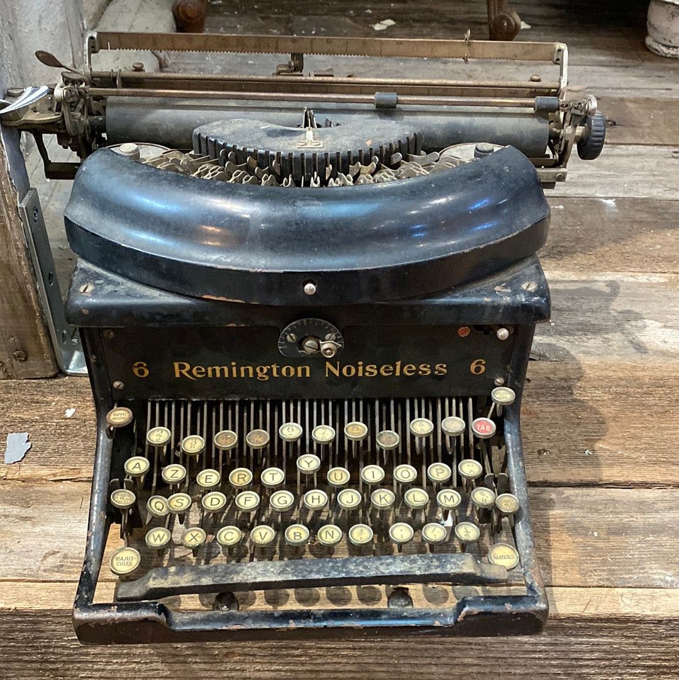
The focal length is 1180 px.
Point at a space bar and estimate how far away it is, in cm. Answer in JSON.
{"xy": [312, 574], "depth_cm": 63.5}
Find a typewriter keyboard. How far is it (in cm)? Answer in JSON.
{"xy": [310, 492], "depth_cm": 66.8}
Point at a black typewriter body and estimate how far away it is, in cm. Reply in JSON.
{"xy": [310, 393], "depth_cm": 67.3}
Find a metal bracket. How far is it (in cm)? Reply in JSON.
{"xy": [51, 287], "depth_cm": 79.7}
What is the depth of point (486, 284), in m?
0.636
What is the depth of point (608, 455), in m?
0.769
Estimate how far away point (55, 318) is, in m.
0.809
